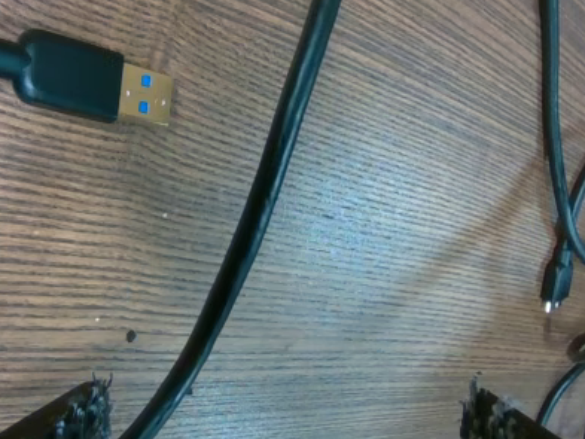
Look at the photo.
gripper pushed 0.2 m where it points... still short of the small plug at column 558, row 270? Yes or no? no
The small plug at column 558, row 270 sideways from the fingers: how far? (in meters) 0.134 m to the right
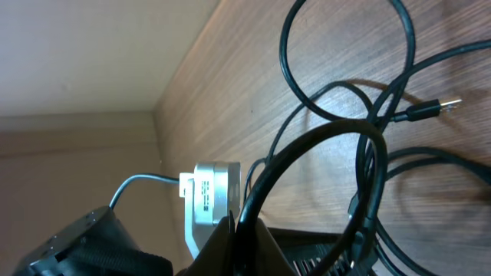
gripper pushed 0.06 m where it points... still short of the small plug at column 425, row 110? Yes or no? yes
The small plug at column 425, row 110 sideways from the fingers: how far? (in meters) 0.146 m to the right
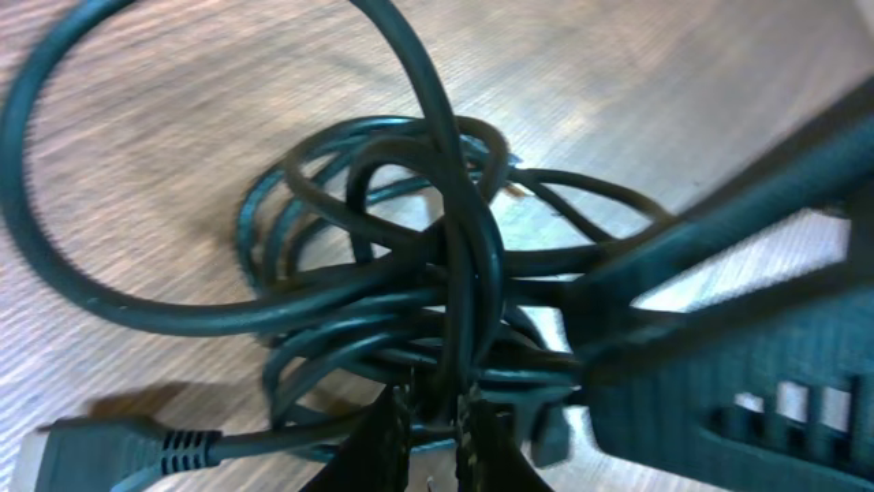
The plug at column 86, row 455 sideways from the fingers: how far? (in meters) 0.089 m to the left
